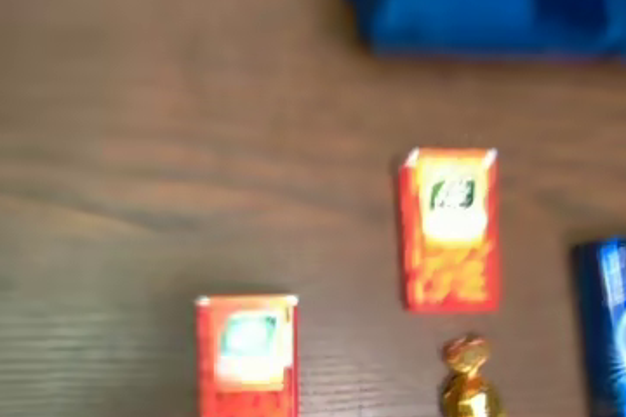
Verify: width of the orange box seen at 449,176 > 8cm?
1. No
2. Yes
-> 1
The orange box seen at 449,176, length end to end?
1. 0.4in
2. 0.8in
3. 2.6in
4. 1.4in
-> 3
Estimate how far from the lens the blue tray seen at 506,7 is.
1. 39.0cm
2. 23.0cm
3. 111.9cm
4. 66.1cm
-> 2
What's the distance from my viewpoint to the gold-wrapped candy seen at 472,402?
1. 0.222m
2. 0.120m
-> 1
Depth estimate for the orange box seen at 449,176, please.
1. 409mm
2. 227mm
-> 2
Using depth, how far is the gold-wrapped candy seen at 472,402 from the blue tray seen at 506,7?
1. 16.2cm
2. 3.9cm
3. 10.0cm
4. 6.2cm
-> 1
